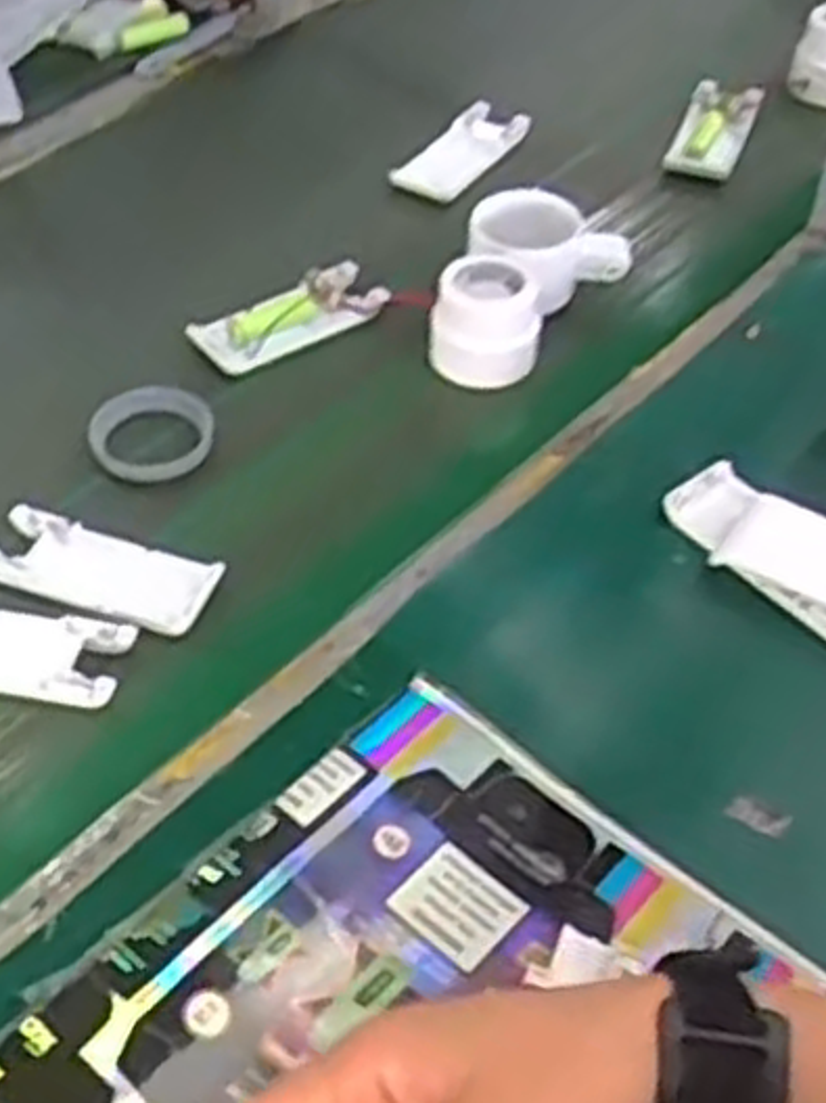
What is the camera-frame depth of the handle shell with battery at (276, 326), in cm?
73.8
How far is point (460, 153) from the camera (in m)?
0.85
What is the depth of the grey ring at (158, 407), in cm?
68.2
